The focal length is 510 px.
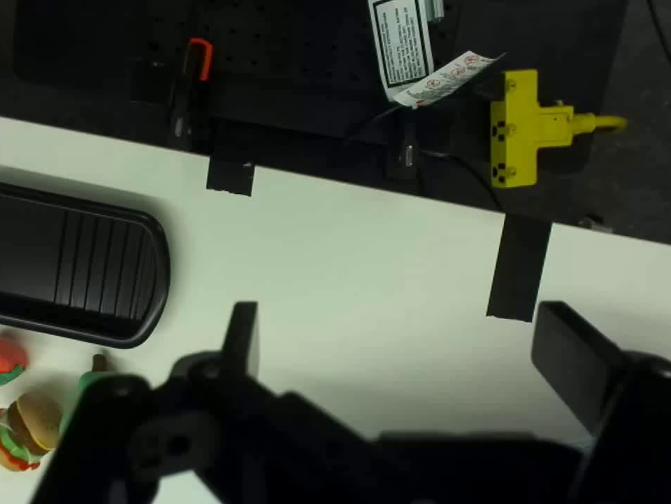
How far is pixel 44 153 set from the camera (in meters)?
0.534

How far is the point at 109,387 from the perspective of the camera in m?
0.103

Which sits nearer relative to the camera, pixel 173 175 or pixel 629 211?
pixel 173 175

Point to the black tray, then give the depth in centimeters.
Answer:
(54, 259), 55.4 centimeters

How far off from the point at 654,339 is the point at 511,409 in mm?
170

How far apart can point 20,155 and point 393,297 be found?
0.437m

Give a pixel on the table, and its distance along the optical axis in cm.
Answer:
(398, 335), 58.0 cm

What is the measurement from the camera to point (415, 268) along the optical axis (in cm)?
56.8

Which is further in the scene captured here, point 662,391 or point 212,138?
point 212,138

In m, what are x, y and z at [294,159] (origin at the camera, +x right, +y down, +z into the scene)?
(-0.045, -0.100, 0.554)

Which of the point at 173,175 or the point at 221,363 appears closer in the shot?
the point at 221,363

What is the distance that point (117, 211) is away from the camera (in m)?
0.522

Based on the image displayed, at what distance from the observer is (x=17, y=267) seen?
1.815ft

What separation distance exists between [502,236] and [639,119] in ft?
3.187

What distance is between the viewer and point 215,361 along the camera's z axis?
4.60 inches

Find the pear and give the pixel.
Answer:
(89, 381)

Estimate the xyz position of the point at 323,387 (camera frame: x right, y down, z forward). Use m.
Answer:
(-0.014, 0.155, 0.588)

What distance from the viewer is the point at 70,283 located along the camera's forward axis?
55.8 centimetres

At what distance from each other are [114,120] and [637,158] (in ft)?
4.220

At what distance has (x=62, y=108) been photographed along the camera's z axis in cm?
125.2
